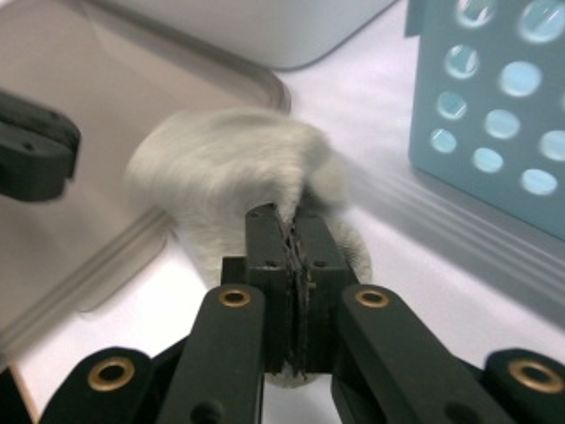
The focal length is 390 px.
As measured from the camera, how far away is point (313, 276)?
0.08m

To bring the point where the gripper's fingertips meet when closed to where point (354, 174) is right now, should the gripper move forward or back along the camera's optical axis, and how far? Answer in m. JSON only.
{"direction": "forward", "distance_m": 0.048}

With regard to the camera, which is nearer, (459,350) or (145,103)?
(459,350)

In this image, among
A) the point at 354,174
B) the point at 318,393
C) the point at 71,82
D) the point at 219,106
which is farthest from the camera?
the point at 71,82

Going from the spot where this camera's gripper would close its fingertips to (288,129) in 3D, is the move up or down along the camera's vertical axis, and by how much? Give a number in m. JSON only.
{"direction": "up", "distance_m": 0.033}

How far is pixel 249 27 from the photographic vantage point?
0.19m

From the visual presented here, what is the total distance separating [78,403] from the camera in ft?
0.16

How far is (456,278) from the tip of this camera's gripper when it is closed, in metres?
0.06

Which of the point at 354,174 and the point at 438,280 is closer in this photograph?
the point at 438,280

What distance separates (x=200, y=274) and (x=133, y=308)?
0.03 meters

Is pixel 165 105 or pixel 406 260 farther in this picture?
pixel 165 105

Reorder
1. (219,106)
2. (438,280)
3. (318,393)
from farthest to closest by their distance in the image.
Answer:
(219,106), (438,280), (318,393)

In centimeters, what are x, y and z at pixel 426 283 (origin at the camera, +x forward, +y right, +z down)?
(12.9, 4.6, 2.3)

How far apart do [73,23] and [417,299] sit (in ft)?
1.03

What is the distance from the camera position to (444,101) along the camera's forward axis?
0.403 ft

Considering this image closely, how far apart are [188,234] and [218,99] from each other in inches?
3.40

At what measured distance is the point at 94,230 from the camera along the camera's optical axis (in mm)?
160

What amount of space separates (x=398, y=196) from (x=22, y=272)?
15.6 cm

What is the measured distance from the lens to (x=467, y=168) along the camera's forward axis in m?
0.14

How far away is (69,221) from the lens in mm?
165

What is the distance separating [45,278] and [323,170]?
4.71 inches

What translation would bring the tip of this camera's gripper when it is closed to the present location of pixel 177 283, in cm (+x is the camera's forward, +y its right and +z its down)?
(2.8, -3.8, 2.0)

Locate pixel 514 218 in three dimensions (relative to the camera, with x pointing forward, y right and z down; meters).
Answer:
(0.137, 0.078, 0.002)

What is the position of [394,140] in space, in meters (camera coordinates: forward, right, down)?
(0.167, 0.047, -0.030)

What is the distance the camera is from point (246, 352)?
5.6 centimetres

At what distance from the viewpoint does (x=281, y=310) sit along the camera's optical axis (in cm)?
7.7

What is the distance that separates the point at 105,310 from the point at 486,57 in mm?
146
